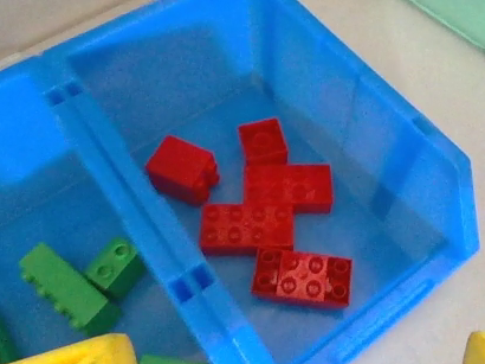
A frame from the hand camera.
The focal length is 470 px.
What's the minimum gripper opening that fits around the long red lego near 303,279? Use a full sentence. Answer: The physical width of the long red lego near 303,279 comes out to 3.3 centimeters.
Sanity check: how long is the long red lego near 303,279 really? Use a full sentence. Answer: The estimate for the length of the long red lego near 303,279 is 6.2 centimeters.
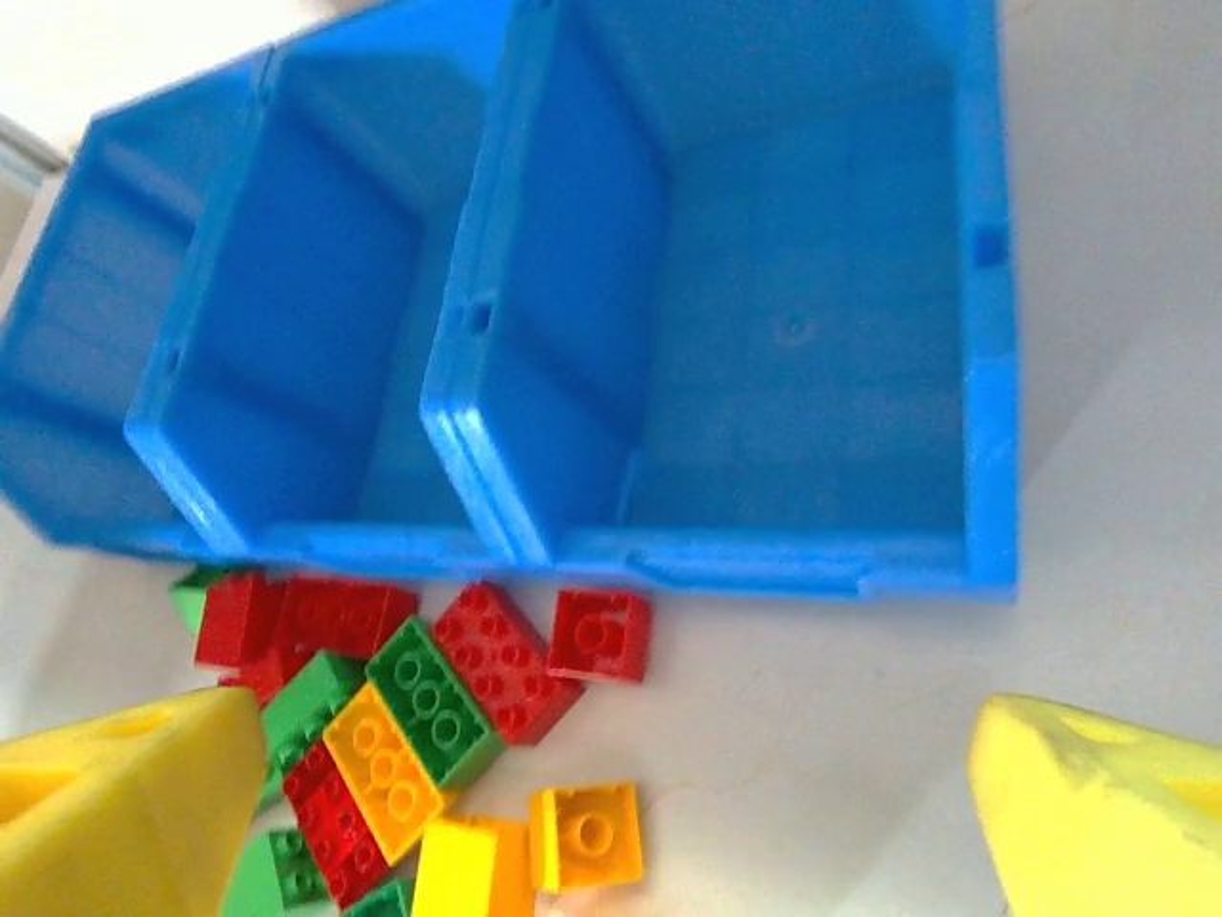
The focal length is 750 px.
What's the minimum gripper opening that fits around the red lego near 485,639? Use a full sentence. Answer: The physical width of the red lego near 485,639 comes out to 3.4 centimeters.
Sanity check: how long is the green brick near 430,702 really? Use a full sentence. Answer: The estimate for the length of the green brick near 430,702 is 6.7 centimeters.
